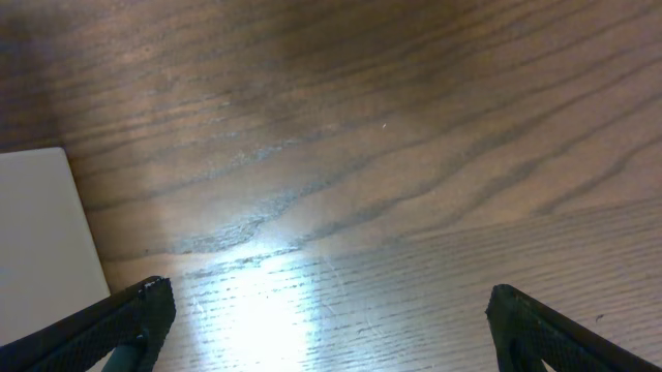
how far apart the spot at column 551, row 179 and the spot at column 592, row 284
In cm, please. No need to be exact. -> roughly 6 cm
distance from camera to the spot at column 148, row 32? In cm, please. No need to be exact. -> roughly 16 cm
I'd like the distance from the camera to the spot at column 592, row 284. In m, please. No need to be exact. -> roughly 0.18 m
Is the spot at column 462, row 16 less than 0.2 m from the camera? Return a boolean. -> true
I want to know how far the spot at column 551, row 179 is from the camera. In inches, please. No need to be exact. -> roughly 7 in
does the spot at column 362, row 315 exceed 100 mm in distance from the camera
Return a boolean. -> true
